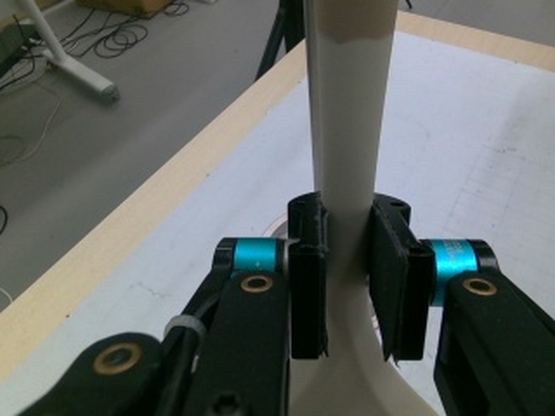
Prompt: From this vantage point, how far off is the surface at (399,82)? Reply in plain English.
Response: Measured from the camera, the surface at (399,82) is 0.518 meters away.

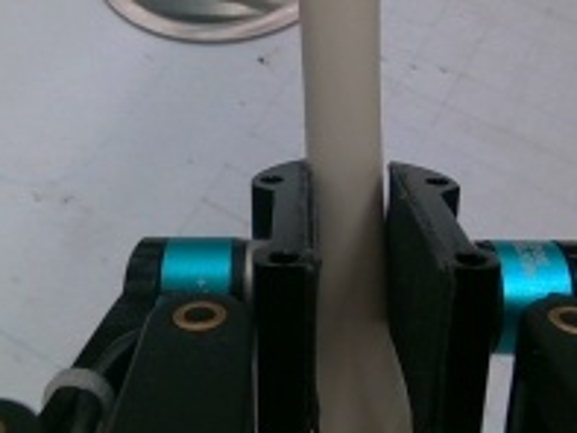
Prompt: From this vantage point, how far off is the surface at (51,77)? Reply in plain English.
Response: Measured from the camera, the surface at (51,77) is 0.314 meters away.

